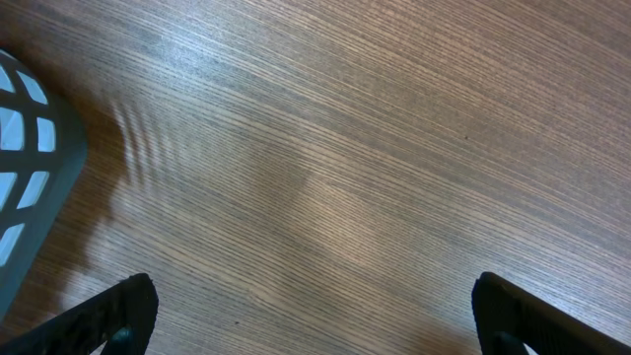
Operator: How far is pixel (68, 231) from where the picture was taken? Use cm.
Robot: 21.7 centimetres.
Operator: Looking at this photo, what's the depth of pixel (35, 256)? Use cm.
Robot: 21.6 centimetres.
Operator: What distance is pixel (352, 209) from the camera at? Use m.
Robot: 0.230 metres.
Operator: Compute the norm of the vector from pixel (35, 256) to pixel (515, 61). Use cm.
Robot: 36.7 centimetres.
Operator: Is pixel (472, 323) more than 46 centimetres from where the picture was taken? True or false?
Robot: False.
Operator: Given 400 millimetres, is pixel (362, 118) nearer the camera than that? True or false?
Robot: True.
